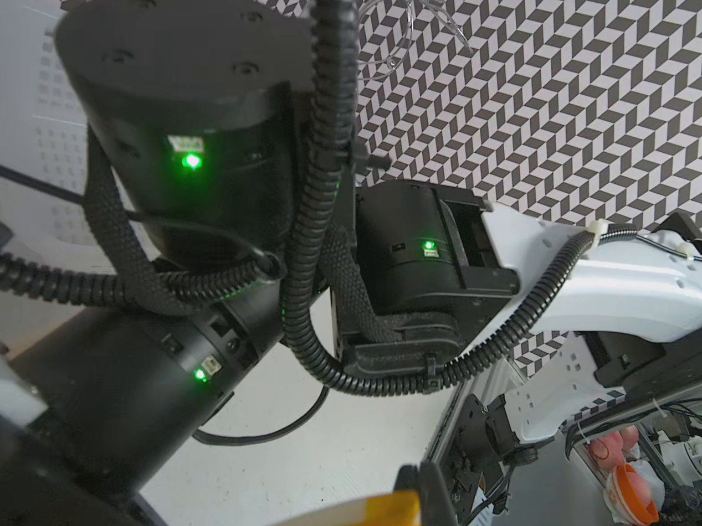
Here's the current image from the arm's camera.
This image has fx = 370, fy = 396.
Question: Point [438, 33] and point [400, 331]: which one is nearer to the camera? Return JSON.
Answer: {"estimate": "point [400, 331]"}

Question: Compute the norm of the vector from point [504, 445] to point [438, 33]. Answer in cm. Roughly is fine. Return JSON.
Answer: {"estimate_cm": 66}

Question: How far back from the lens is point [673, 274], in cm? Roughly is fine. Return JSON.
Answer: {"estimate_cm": 20}

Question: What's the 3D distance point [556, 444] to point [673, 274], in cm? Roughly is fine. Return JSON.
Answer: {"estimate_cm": 69}

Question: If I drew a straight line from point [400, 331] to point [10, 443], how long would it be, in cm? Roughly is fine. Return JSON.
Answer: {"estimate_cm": 11}

